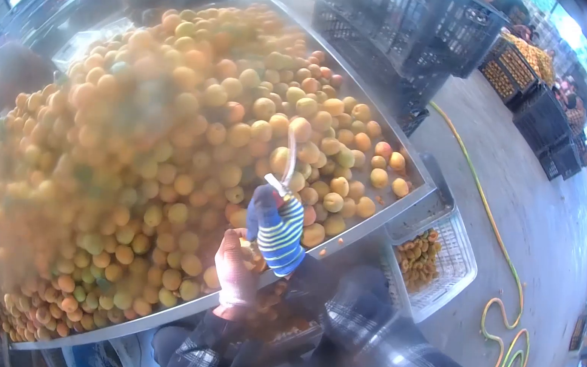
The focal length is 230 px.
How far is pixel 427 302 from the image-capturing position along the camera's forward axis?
60.4 centimetres

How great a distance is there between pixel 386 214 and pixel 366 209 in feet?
0.144

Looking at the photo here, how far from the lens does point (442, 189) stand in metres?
0.720

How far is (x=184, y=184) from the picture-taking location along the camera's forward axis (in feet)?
1.389

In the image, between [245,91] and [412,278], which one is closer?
[245,91]

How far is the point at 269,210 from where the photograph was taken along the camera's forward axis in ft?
0.904

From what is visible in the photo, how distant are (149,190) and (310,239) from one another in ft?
1.120

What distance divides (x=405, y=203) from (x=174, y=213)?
48.7 cm

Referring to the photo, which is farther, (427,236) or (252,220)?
(427,236)

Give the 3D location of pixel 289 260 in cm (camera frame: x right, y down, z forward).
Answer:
(-0.5, 10.3, 29.9)

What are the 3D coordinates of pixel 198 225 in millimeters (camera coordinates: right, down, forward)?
(-189, 84, 432)

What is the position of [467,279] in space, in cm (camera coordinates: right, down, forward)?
(61.8, 32.7, 59.3)

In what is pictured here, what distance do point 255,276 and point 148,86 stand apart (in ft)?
1.284

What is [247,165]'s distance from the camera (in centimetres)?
43.0

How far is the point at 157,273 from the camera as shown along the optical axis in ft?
1.292

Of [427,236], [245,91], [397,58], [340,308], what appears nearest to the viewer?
[340,308]

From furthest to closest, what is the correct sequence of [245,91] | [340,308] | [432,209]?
[432,209], [245,91], [340,308]

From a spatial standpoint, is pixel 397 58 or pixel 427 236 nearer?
pixel 397 58

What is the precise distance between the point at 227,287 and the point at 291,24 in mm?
790

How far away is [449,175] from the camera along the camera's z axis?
108.3 cm

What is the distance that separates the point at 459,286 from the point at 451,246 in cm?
16.7

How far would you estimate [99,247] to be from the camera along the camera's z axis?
0.338m

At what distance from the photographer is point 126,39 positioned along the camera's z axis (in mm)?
360
